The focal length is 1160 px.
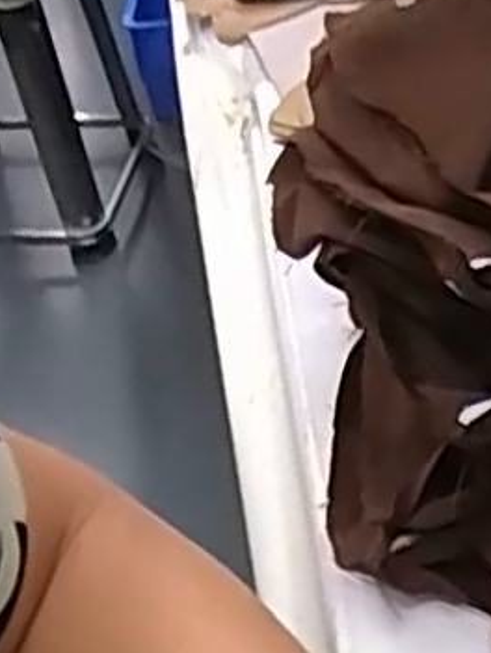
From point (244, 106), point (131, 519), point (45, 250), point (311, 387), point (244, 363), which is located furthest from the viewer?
point (45, 250)

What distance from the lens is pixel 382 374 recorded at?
1.513 ft

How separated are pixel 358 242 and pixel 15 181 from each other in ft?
6.225

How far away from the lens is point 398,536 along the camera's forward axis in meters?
0.414

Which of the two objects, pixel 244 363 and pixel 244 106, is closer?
pixel 244 363

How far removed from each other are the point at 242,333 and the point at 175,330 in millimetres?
1334

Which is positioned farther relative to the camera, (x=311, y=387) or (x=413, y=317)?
(x=311, y=387)

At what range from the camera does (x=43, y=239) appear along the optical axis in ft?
6.549

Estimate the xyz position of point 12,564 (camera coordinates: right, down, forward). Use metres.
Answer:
(-0.072, 0.074, 0.388)

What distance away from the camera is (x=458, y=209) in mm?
378

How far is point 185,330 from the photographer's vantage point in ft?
6.559

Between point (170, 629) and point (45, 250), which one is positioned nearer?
point (170, 629)

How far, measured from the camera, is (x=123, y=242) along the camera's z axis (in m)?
2.088

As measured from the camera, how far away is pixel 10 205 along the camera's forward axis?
2.288 meters

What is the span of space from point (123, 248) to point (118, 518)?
1.692m

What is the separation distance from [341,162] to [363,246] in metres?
0.049

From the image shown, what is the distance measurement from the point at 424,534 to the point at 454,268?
0.115 m

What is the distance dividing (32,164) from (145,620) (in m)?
1.960

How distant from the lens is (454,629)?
1.394 feet

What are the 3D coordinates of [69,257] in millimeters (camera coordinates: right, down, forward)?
(-290, -117, 1981)

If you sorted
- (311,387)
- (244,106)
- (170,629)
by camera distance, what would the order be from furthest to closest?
1. (244,106)
2. (311,387)
3. (170,629)

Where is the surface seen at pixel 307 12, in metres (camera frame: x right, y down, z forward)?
(0.042, -0.218, 0.793)

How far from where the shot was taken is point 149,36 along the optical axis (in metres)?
2.161
